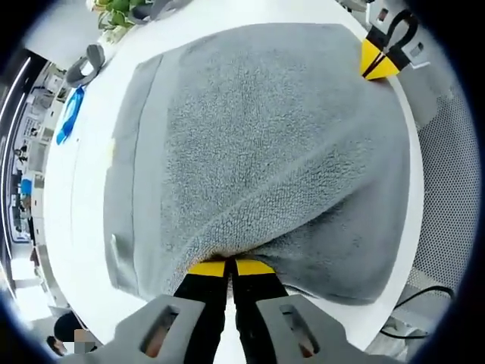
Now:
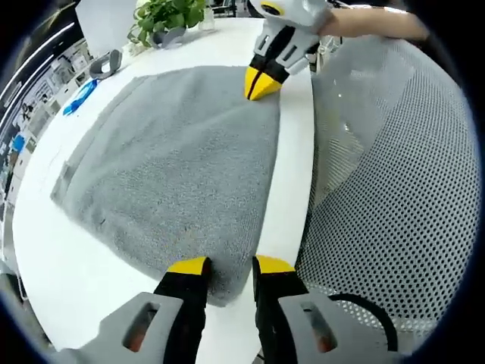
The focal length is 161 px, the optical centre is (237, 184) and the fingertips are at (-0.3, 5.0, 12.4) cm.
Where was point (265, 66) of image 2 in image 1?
[387, 48]
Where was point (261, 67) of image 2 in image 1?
[382, 46]
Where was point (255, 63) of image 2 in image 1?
[373, 38]
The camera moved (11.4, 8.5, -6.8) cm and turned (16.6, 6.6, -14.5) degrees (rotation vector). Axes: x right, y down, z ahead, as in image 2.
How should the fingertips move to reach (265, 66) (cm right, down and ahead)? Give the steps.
Match in image 1: (387, 48)
Lens distortion: too large to triangulate
Depth ≈ 16.7 cm
Right of the camera ≈ 3.7 cm
Down from the camera ≈ -15.5 cm
From the fingertips = (right, down, depth) − fingertips = (3.7, -15.5, 16.7) − (-0.3, 5.0, 12.4) = (4.0, -20.5, 4.3) cm
If I closed now, would that point be between the fingertips? no
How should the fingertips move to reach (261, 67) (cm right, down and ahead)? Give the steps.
Match in image 1: (382, 46)
Lens distortion: too large to triangulate
Depth ≈ 16.9 cm
Right of the camera ≈ 3.1 cm
Down from the camera ≈ -15.5 cm
From the fingertips = (right, down, depth) − fingertips = (3.1, -15.5, 16.9) − (-0.3, 5.0, 12.4) = (3.4, -20.5, 4.5) cm
If I closed now, would that point be between the fingertips? no
